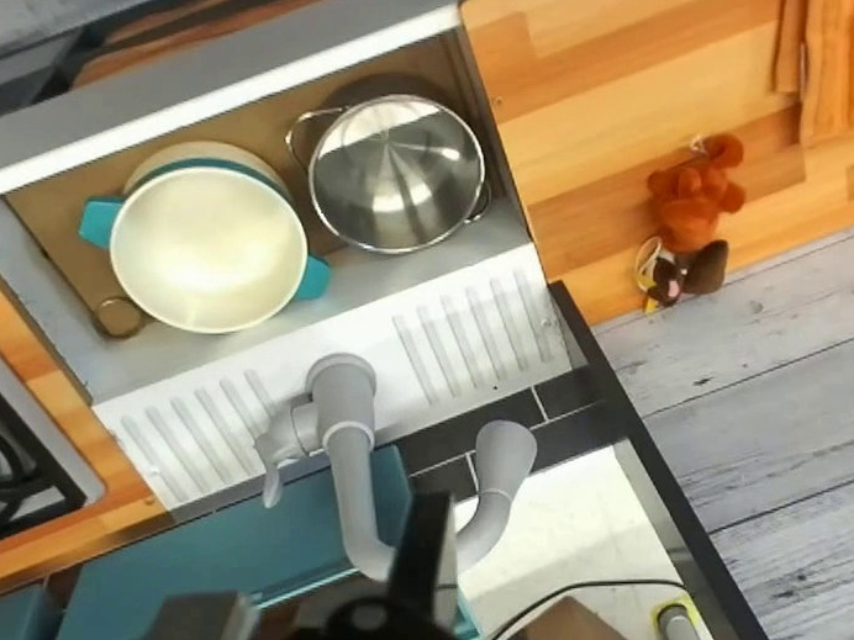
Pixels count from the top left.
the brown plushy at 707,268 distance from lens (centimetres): 64
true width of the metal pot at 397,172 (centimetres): 12
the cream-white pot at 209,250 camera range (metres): 0.66
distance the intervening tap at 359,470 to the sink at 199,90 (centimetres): 26
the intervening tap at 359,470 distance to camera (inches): 23
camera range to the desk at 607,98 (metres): 0.58
